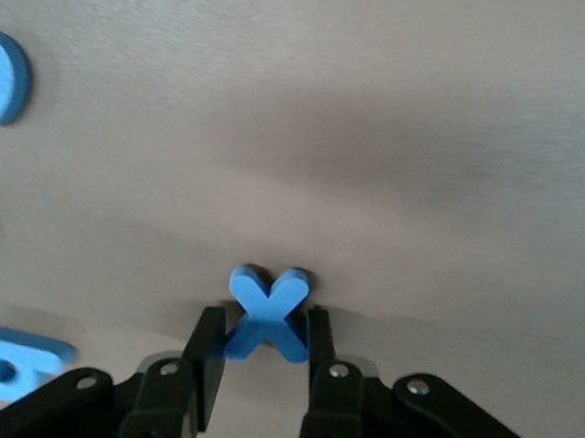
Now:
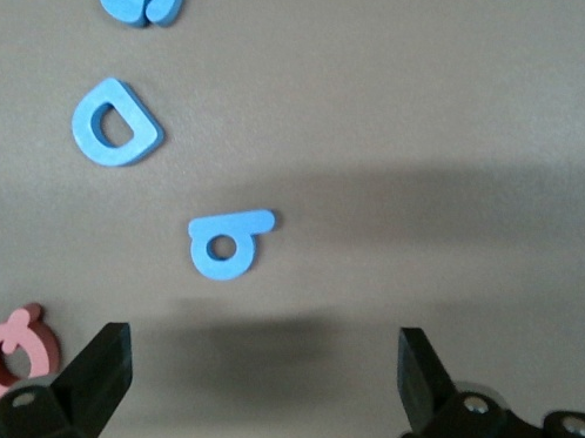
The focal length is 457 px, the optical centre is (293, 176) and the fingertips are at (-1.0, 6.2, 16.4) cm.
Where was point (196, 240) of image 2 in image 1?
out of view
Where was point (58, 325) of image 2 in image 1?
out of view
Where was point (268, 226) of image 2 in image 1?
[52, 367]
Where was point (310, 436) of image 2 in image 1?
out of view
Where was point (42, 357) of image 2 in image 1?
out of view
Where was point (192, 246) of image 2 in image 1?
out of view
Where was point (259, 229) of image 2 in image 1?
[42, 367]
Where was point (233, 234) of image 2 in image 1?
[17, 363]
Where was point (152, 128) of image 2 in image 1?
out of view
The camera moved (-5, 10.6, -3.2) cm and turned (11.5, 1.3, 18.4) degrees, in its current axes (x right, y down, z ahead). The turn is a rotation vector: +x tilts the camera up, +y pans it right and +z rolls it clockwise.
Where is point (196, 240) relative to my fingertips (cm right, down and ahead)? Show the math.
Match in image 1: out of view, so can't triangulate
Depth by eye ≈ 17.5 cm
Right of the camera = (x - centre x) · depth / focal length = (196 - 293) · 17.5 / 457 = -3.7 cm
Down from the camera = (y - centre y) · depth / focal length = (240 - 176) · 17.5 / 457 = 2.5 cm
From the fingertips = (right, down, depth) - fingertips = (-3.7, 2.5, 17.5) - (-1.0, 6.2, 16.4) = (-2.7, -3.7, 1.1) cm
Between the fingers? no
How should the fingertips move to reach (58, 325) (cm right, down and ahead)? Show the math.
Match in image 1: out of view, so can't triangulate
Depth by eye ≈ 18.4 cm
Right of the camera ≈ -9.6 cm
Down from the camera ≈ 6.1 cm
From the fingertips = (right, down, depth) - fingertips = (-9.6, 6.1, 18.4) - (-1.0, 6.2, 16.4) = (-8.6, -0.1, 2.0) cm
Between the fingers? no
